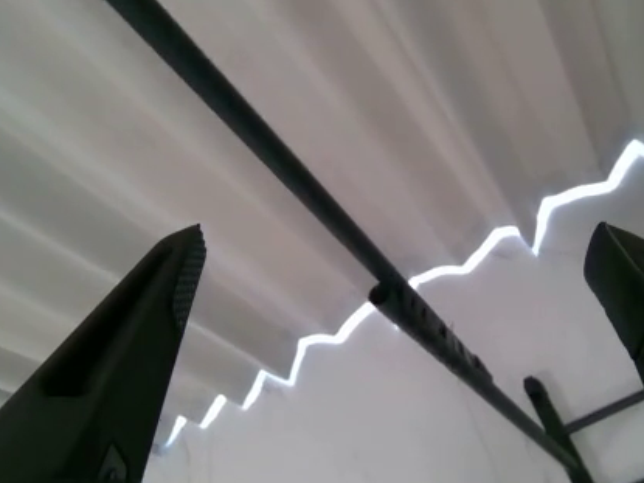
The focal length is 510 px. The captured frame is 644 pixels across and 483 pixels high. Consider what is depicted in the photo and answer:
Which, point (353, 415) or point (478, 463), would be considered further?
point (353, 415)

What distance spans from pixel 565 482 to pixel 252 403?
35.07 inches

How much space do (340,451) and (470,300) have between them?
0.502m

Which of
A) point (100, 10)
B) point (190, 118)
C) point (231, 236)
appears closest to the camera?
point (100, 10)

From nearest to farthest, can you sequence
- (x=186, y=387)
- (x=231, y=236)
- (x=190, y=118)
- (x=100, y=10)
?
(x=100, y=10)
(x=190, y=118)
(x=231, y=236)
(x=186, y=387)

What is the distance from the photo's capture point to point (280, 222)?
3.760 feet

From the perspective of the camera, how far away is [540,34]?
3.145ft

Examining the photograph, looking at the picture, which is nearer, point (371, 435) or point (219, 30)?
point (219, 30)

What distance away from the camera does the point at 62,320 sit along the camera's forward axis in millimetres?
1189

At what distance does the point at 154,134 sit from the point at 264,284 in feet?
1.549

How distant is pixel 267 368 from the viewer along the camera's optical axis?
142.7cm

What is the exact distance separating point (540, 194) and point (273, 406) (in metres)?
0.933

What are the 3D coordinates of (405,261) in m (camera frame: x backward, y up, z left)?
(-1.319, -0.054, -0.222)

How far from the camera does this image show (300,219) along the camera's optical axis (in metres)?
1.146

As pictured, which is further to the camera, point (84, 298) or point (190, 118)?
point (84, 298)

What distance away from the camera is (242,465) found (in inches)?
55.10

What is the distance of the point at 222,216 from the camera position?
111.1 centimetres

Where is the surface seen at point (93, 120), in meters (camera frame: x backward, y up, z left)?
(-0.920, 0.214, 0.403)

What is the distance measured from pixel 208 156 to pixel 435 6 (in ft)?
1.663

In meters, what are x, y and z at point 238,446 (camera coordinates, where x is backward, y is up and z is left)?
(-1.449, -0.590, 0.239)

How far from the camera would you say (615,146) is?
3.869ft

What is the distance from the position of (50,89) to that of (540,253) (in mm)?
1093

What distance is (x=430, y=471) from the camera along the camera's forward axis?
3.574 feet
